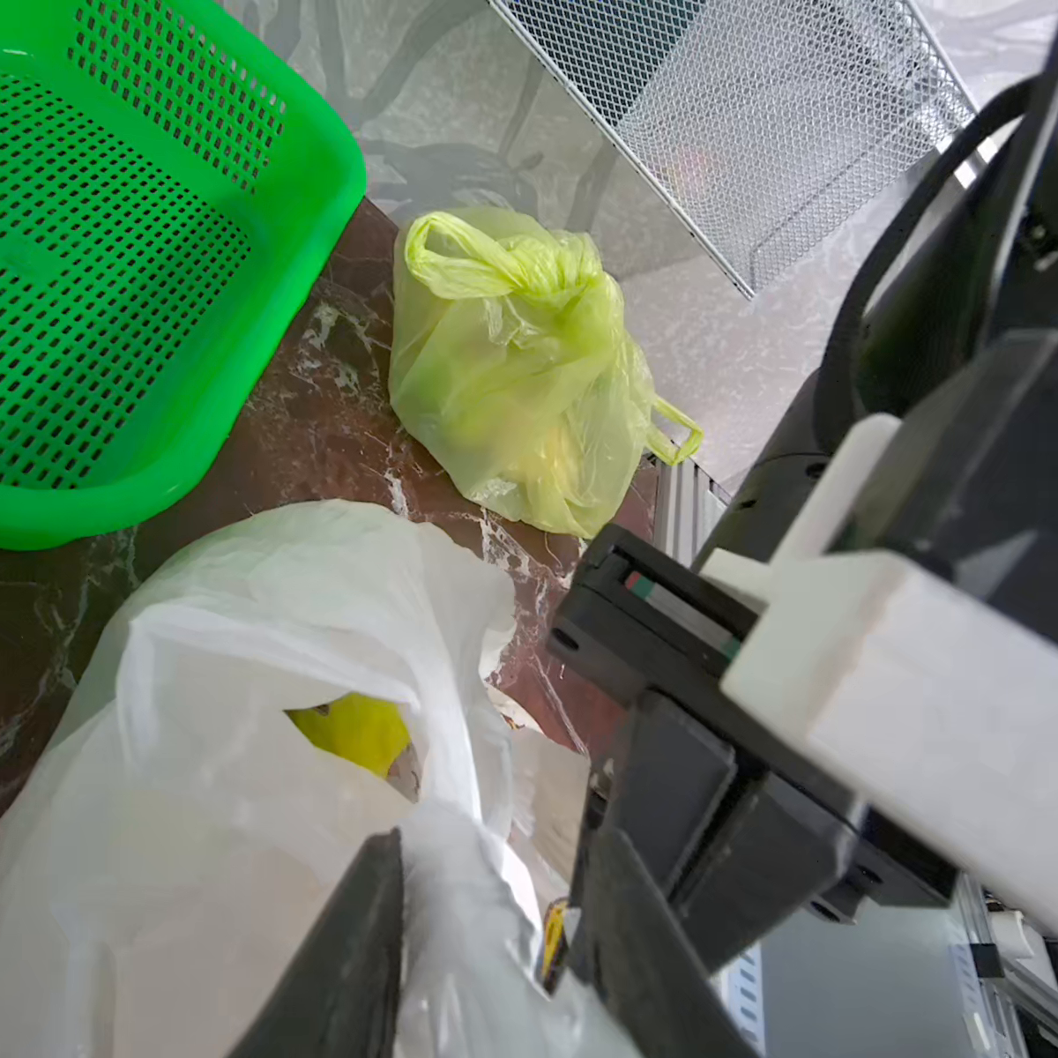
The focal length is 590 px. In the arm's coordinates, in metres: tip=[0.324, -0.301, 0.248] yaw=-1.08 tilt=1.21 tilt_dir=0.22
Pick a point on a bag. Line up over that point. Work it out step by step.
Bag: pixel (520, 380)
Where the gripper would land: (496, 861)
Offset right in the image ≈ 0.117 m
Offset up in the image ≈ 0.321 m
Image right, in the arm's axes = (cos(yaw), sin(yaw)) = (cos(-1.08), sin(-1.08)) = (0.471, -0.882)
Image up, in the arm's axes = (-sin(yaw), cos(yaw)) = (0.882, 0.471)
Move = offset right × image right + offset up × image up = 0.117 × (0.471, -0.882) + 0.321 × (0.882, 0.471) = (0.338, 0.048) m
Goal = tip + move = (0.324, -0.301) + (0.338, 0.048) = (0.662, -0.253) m
Length of the move = √(0.338² + 0.048²) = 0.341 m
Lined up before the move (within 0.02 m)? 0.341 ≥ 0.02, so no
